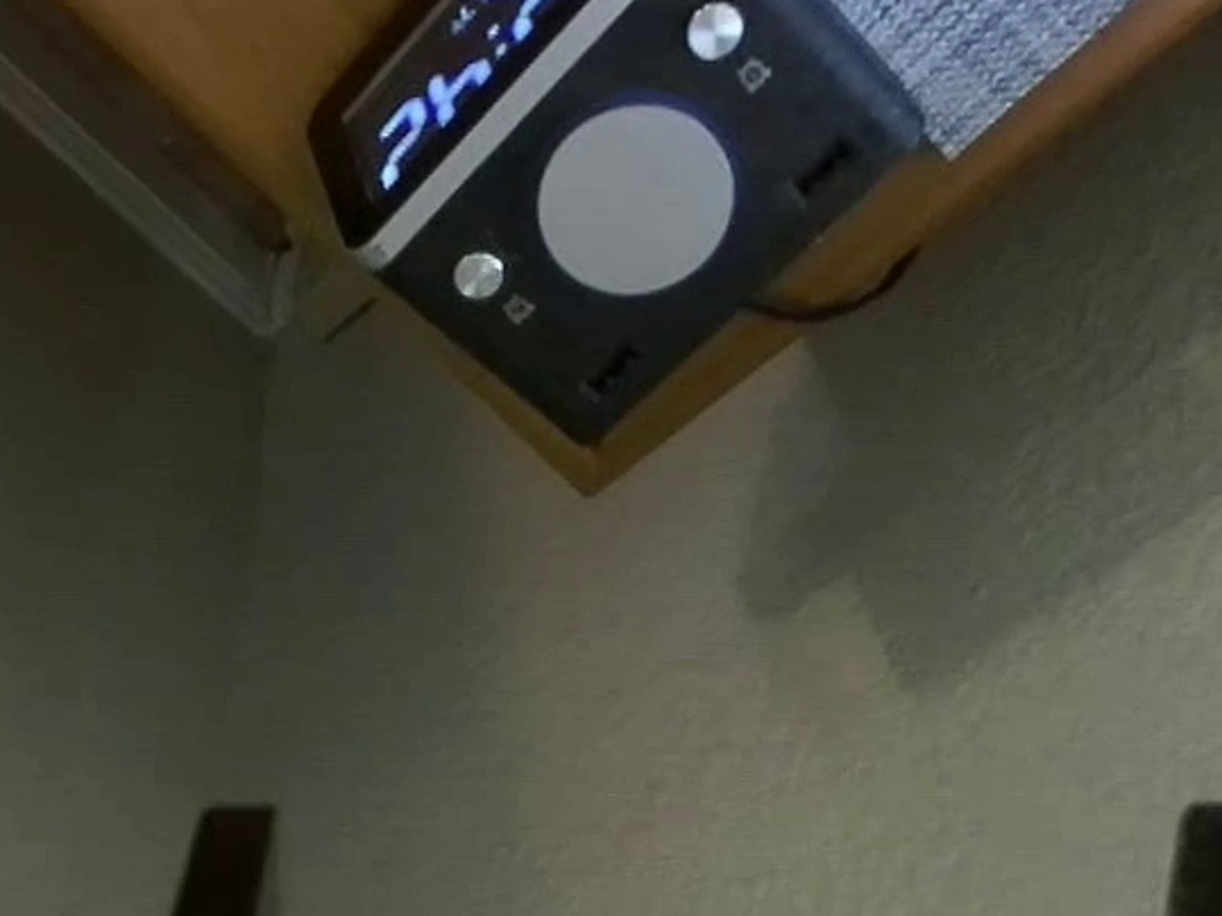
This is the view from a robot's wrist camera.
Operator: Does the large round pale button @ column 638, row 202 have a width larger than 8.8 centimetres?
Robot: No.
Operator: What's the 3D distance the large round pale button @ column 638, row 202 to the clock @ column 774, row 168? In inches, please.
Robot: Just about 1.1 inches.
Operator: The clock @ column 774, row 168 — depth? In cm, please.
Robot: Close to 33.1 centimetres.
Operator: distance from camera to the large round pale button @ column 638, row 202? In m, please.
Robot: Maybe 0.332 metres.
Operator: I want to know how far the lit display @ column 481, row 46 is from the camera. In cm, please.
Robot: It's 34.3 centimetres away.
